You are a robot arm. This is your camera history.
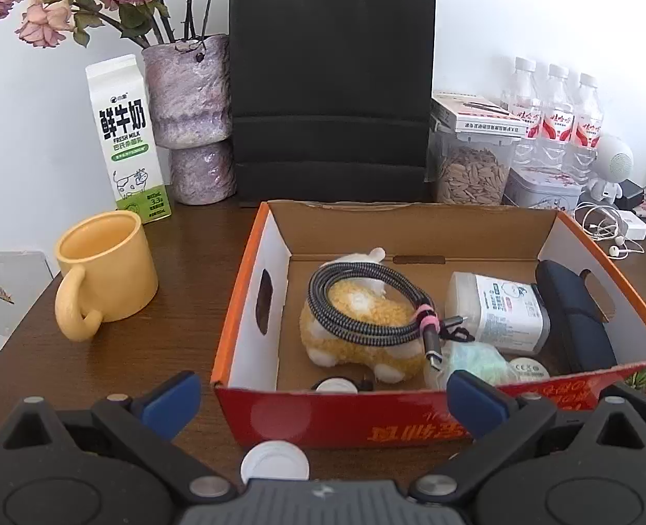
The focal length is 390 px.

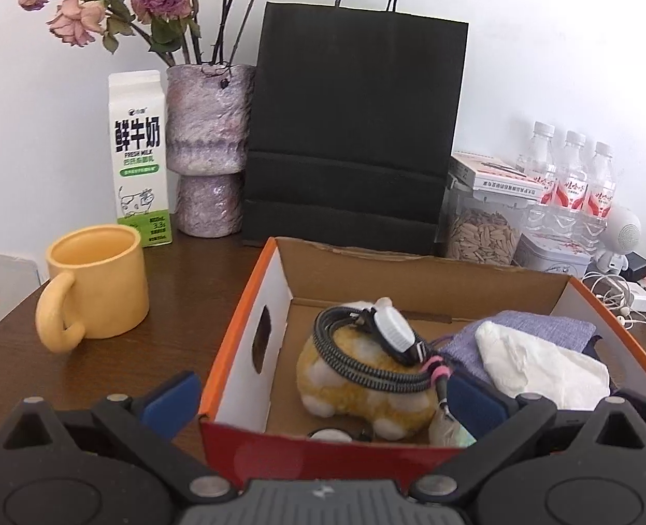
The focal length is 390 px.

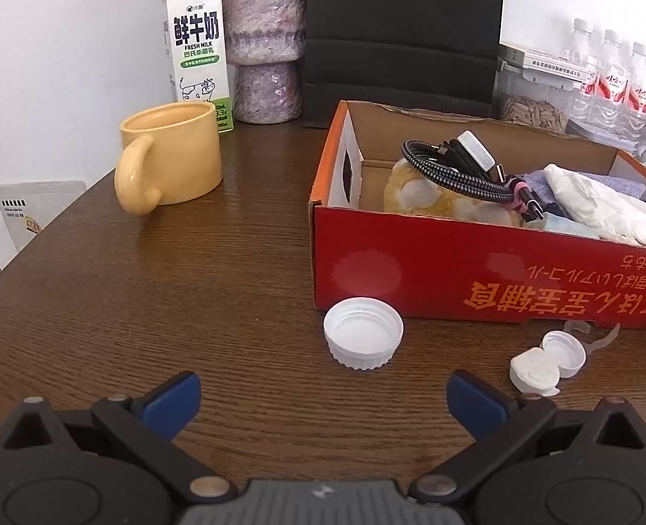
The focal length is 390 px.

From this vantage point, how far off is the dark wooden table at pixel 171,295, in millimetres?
The camera is 238 mm from the dark wooden table at pixel 171,295.

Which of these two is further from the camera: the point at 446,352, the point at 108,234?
My answer is the point at 108,234.

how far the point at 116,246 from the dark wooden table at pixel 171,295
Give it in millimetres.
That's roughly 91 mm.

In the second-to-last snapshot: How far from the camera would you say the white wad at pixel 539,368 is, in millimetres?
The white wad at pixel 539,368 sits about 225 mm away.

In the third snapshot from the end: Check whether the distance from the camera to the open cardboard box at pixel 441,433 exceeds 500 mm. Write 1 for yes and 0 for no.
0

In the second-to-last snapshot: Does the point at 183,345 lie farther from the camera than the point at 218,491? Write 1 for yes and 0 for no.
1

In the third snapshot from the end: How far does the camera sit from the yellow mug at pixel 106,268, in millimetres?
I'd estimate 308 mm.

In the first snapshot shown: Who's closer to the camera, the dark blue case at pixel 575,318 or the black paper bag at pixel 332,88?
I'd say the dark blue case.

